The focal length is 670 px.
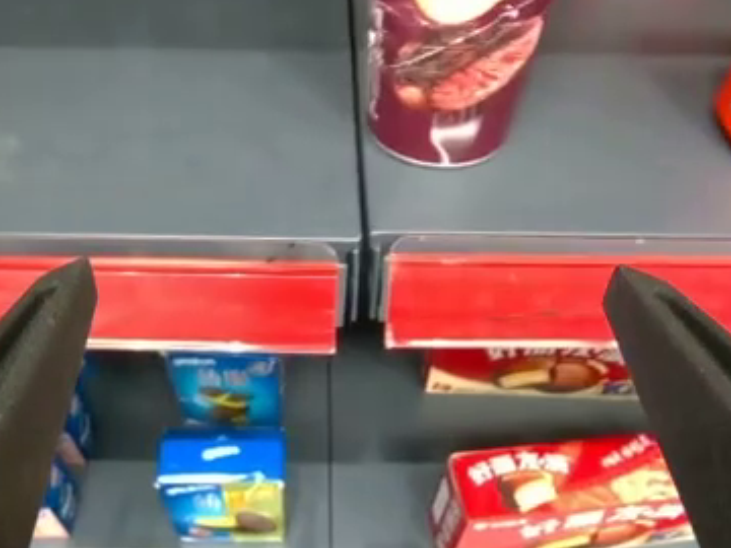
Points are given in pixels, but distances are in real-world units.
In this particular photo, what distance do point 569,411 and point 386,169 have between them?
0.45 m

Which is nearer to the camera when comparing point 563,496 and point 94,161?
point 94,161

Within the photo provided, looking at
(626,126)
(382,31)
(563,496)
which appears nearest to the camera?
(382,31)

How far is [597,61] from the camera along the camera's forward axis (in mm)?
346

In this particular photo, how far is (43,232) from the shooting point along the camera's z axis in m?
0.24

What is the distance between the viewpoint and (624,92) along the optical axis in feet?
1.08

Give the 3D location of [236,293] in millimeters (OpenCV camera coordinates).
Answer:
(-50, 8, 252)

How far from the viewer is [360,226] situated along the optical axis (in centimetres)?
26.6

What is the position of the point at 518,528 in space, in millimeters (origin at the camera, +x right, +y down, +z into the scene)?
(113, 191, 500)

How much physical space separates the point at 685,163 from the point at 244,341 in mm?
202

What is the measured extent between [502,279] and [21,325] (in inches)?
7.79

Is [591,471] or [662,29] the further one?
[591,471]

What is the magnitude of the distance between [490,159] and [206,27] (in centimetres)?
16.6

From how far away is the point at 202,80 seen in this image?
0.32 meters

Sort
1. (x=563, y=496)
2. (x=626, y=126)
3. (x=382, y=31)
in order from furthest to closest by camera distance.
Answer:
1. (x=563, y=496)
2. (x=626, y=126)
3. (x=382, y=31)

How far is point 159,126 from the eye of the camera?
0.29m

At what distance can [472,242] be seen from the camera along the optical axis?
263 millimetres

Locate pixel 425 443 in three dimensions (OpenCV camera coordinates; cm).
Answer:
(5.4, 15.8, 61.9)

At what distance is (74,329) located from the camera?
0.348 ft

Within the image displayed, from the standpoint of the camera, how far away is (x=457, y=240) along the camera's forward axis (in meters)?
0.26

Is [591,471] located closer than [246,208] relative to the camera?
No

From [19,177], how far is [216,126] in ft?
0.28

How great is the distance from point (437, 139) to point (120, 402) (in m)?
0.44
